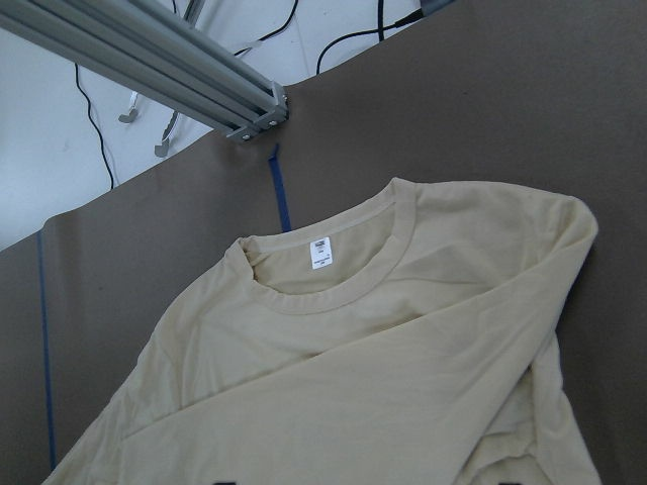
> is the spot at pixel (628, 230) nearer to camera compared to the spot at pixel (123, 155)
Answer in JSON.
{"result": true}
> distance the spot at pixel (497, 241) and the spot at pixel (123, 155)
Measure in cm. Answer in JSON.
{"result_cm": 61.0}
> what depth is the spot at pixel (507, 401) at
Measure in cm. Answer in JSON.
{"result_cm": 30.8}
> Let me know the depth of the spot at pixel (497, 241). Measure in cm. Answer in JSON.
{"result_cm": 34.2}
